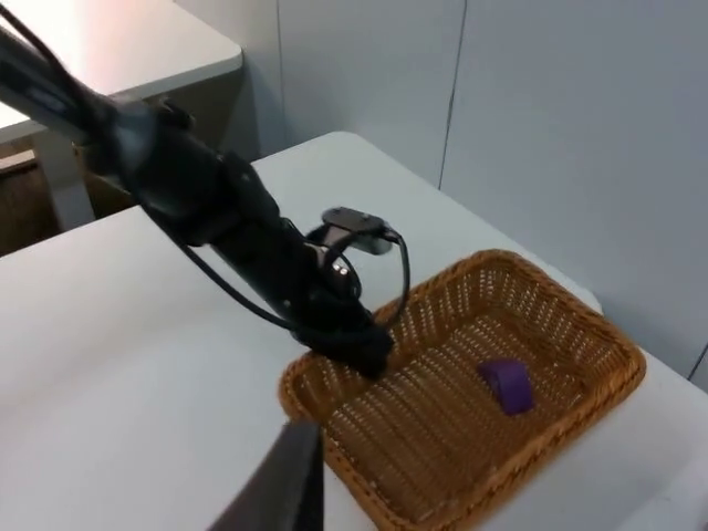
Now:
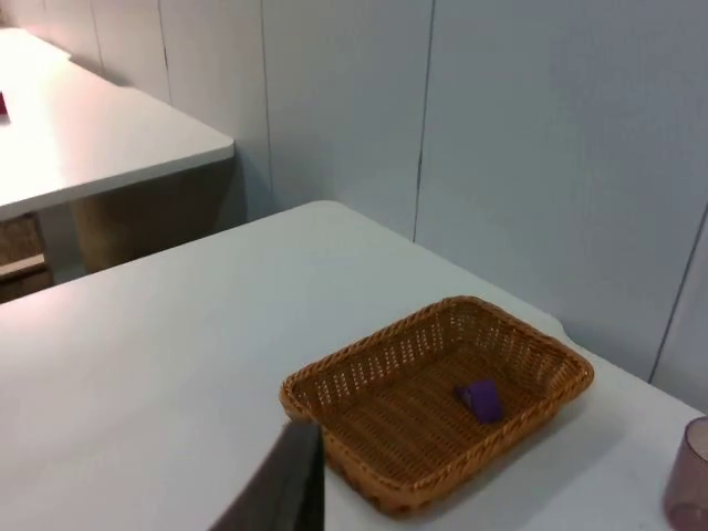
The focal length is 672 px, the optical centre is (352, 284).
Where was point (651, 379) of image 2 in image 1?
[691, 376]
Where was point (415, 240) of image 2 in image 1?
[440, 187]
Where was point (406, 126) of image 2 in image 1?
[438, 62]
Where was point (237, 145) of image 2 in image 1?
[245, 54]
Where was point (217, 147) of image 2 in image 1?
[226, 57]
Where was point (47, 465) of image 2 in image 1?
[43, 468]
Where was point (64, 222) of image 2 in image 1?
[61, 147]
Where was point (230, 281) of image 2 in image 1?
hidden
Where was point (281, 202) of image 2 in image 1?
[295, 127]
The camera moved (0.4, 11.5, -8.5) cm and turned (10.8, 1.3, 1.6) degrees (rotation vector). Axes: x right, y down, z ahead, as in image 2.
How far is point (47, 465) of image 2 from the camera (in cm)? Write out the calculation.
Match in image 1: (43, 468)
Lens distortion: small
Corrected for the turn = (43, 468) rotated by (-10.8, -1.3, -1.6) degrees = (7, 626)
Disparity in y = 626 - 465 = 161 px
Pixels from centre = 626 - 284 = 342 px
Depth = (focal length * move down - pixels from centre * move ahead) / disparity = (672 * 11.5 - 342 * (-8.5)) / 161 = (7728 - (-2907)) / 161 = 10635 / 161 = 66.1 cm
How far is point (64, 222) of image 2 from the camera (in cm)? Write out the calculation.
Match in image 1: (61, 147)
Lens distortion: small
Corrected for the turn = (61, 147) rotated by (-10.8, -1.3, -1.6) degrees = (47, 283)
Disparity in y = 283 - 222 = 61 px
Pixels from centre = 283 - 284 = -1 px
Depth = (focal length * move down - pixels from centre * move ahead) / disparity = (672 * 11.5 - (-1) * (-8.5)) / 61 = (7728 - 8.5) / 61 = 7719.5 / 61 = 126.5 cm
